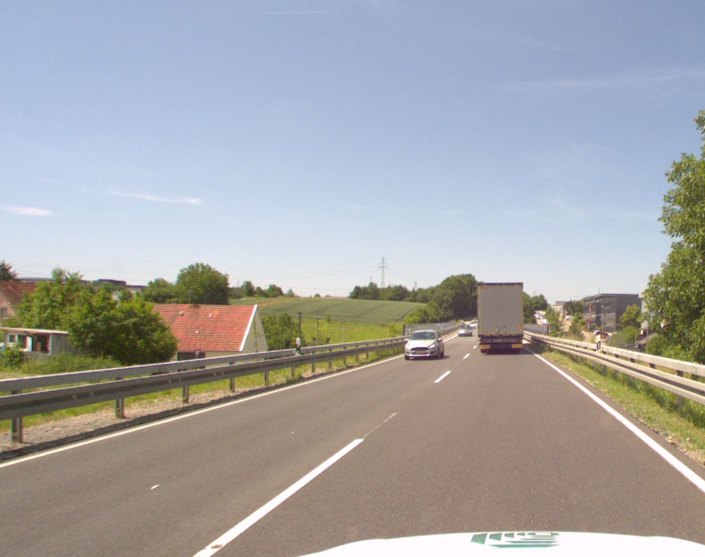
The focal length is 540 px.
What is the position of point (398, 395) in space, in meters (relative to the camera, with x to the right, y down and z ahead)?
(1.11, 2.64, 12.48)

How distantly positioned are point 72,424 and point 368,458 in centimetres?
636

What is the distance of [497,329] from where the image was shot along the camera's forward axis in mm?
28276

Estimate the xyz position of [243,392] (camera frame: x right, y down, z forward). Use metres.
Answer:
(-2.53, 2.87, 14.75)

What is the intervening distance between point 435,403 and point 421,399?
28.3 inches

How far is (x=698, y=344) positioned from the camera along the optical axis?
18478 millimetres

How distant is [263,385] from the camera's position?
16657 mm

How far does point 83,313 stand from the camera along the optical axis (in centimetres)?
3877

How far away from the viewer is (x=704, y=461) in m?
5.11

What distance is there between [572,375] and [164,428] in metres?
11.3

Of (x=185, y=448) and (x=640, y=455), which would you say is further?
(x=185, y=448)

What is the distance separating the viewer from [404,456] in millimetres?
6586

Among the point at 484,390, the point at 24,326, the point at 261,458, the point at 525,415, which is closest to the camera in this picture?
the point at 261,458

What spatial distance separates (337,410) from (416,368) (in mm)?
10340

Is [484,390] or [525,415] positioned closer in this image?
[525,415]

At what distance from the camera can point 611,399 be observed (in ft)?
33.7

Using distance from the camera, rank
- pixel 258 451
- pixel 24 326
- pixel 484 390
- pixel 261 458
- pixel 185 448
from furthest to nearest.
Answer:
pixel 24 326 > pixel 484 390 > pixel 185 448 > pixel 258 451 > pixel 261 458

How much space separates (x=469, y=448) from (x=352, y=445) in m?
1.65

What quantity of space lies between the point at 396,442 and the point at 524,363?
52.6 feet

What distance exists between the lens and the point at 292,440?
8047 millimetres

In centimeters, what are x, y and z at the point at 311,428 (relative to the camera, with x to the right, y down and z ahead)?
(-57, 235, 894)

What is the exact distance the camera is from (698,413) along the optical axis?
7.37m

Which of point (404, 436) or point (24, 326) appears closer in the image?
point (404, 436)
